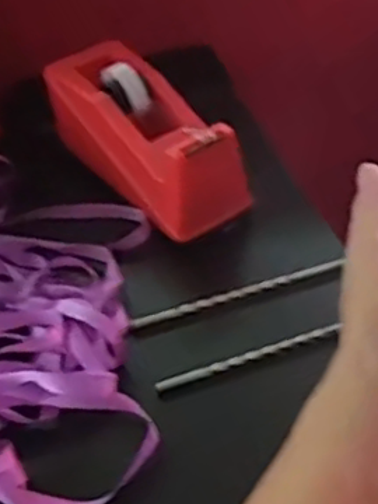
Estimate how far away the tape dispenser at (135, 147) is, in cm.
52.9
